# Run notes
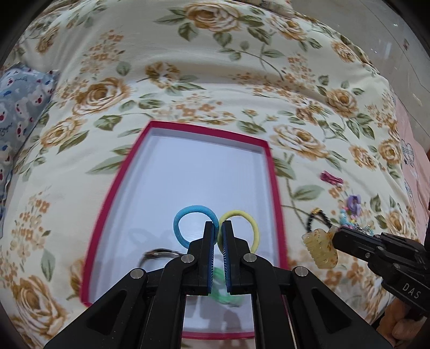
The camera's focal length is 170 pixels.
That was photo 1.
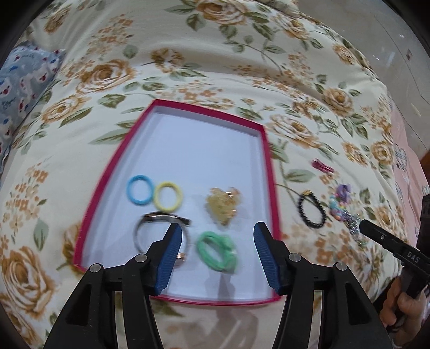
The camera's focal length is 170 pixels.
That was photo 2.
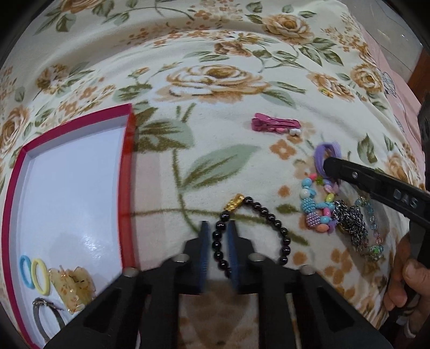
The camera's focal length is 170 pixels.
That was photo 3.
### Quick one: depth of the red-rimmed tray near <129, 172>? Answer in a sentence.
The z-distance from the camera to the red-rimmed tray near <129, 172> is 0.129 m.

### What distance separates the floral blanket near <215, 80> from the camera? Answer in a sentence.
In camera coordinates, the floral blanket near <215, 80> has a depth of 0.203 m.

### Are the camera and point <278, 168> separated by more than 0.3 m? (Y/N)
N

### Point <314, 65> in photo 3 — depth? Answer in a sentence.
Looking through the camera, point <314, 65> in photo 3 is about 0.310 m away.

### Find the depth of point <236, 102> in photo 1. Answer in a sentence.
The depth of point <236, 102> in photo 1 is 0.388 m.

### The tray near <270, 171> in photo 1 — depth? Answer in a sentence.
Along the camera's viewing axis, the tray near <270, 171> in photo 1 is 0.245 m out.

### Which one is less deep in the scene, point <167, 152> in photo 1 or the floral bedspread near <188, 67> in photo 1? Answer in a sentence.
Weighing point <167, 152> in photo 1 against the floral bedspread near <188, 67> in photo 1 for camera distance, the nearer is point <167, 152> in photo 1.

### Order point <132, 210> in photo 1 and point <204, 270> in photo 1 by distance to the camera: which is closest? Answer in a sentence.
Comparing how far point <132, 210> in photo 1 and point <204, 270> in photo 1 are from the camera, the nearer is point <204, 270> in photo 1.

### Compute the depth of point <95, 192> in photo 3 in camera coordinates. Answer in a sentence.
The camera's distance to point <95, 192> in photo 3 comes out to 0.124 m.

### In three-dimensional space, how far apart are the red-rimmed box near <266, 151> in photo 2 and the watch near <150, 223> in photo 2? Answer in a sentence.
A straight line from the red-rimmed box near <266, 151> in photo 2 to the watch near <150, 223> in photo 2 would be 0.205 m long.

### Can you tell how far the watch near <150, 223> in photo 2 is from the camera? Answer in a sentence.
The camera is separated from the watch near <150, 223> in photo 2 by 0.171 m.

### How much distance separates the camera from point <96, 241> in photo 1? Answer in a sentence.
Point <96, 241> in photo 1 has a depth from the camera of 0.136 m.

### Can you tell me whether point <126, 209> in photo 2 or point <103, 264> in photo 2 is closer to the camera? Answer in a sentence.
For point <126, 209> in photo 2 versus point <103, 264> in photo 2, closer to the camera is point <103, 264> in photo 2.

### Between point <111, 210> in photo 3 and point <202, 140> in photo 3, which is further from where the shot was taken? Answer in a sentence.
Seen from the camera, of point <202, 140> in photo 3 and point <111, 210> in photo 3 the further one is point <202, 140> in photo 3.

